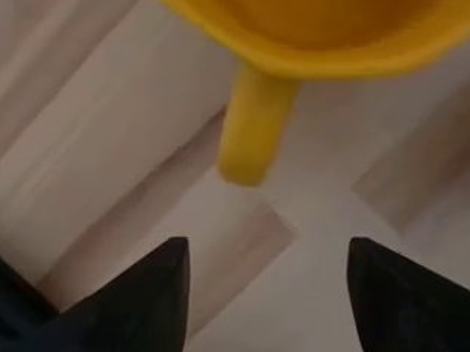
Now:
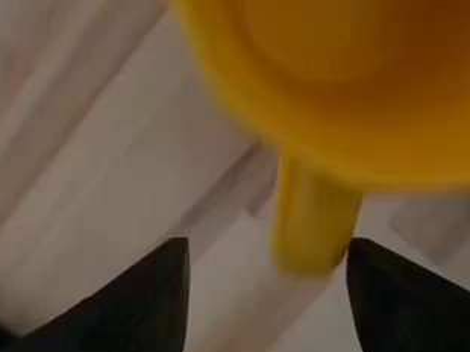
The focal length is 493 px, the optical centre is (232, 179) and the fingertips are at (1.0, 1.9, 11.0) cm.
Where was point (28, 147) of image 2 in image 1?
[31, 86]
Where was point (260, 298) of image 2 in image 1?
[231, 244]
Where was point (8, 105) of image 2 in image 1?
[17, 47]
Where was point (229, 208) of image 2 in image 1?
[204, 159]
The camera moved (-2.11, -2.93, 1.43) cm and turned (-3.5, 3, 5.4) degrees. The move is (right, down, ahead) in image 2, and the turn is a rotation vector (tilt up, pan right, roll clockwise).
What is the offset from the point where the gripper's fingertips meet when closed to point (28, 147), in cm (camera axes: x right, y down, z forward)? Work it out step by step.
Same point in image 1: (31, 86)
Lens distortion: small
Corrected for the turn = (31, 86) rotated by (3.5, -3, -5.4) degrees = (-12, 73)
Shift in y = 73 - 147 = -74 px
Pixels from centre = 73 - 179 = -106 px
Depth = (focal length * move down - pixels from centre * move ahead) / shift = (493 * (-2.93) - (-106) * 1.43) / (-74) = (-1444.49 - (-151.58)) / (-74) = -1292.91 / (-74) = 17.5 cm
Right of the camera = (x - centre x) * depth / focal length = (28 - 232) * 17.5 / 493 = -7.2 cm
Down from the camera = (y - centre y) * depth / focal length = (147 - 179) * 17.5 / 493 = -1.1 cm
From the fingertips = (right, down, depth) - fingertips = (-7.2, -1.1, 17.5) - (1.0, 1.9, 11.0) = (-8.2, -3.0, 6.5) cm
Between the fingers? no
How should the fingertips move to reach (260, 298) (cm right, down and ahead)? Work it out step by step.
Same point in image 1: (231, 244)
Lens distortion: small
Corrected for the turn = (231, 244) rotated by (3.5, -3, -5.4) degrees = (210, 215)
Shift in y = 215 - 298 = -83 px
Pixels from centre = 215 - 179 = 36 px
Depth = (focal length * move down - pixels from centre * move ahead) / shift = (493 * (-2.93) - 36 * 1.43) / (-83) = (-1444.49 - 51.48) / (-83) = -1495.97 / (-83) = 18.0 cm
Right of the camera = (x - centre x) * depth / focal length = (260 - 232) * 18.0 / 493 = 1.0 cm
Down from the camera = (y - centre y) * depth / focal length = (298 - 179) * 18.0 / 493 = 4.3 cm
From the fingertips = (right, down, depth) - fingertips = (1.0, 4.3, 18.0) - (1.0, 1.9, 11.0) = (0.0, 2.4, 7.0) cm
Between the fingers? no
